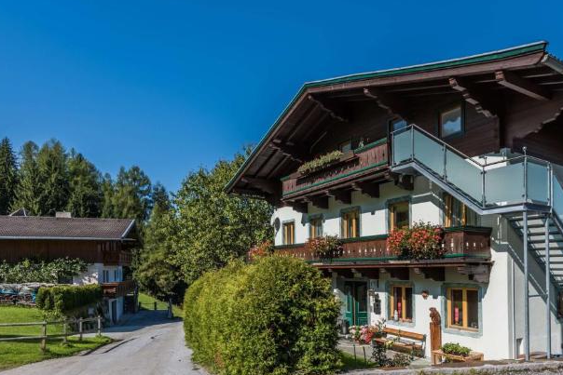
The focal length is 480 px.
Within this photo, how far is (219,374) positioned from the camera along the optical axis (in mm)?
13542

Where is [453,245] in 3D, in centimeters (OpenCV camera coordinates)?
(555, 186, 1477)

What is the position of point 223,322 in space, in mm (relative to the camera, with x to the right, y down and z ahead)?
(-1411, 3389, 12048)

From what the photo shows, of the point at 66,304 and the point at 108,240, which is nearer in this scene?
the point at 66,304

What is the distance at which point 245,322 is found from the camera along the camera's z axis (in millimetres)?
10886

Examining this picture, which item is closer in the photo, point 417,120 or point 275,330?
point 275,330

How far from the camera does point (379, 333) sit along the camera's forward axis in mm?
15492

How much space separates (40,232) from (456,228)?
35763 mm

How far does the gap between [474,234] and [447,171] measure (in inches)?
87.2

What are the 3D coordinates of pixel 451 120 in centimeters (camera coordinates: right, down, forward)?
(628, -246, 1704)

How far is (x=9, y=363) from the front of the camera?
54.9 ft

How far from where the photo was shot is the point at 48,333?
25563 millimetres

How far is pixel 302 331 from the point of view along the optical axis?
441 inches

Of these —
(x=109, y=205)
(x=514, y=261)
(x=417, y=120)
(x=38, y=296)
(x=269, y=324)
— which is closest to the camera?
(x=269, y=324)

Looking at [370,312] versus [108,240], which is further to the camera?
[108,240]

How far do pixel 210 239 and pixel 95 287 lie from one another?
31.9 ft

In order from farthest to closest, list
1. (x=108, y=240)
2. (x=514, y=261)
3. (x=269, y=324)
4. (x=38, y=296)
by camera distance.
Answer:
(x=108, y=240)
(x=38, y=296)
(x=514, y=261)
(x=269, y=324)

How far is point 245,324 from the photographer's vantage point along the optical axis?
1088 centimetres

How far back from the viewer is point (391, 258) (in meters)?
17.2

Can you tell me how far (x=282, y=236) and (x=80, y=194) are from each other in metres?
56.5

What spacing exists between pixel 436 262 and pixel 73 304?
2502cm

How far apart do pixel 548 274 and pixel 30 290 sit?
34737 mm

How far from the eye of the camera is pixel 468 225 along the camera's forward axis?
49.8 ft
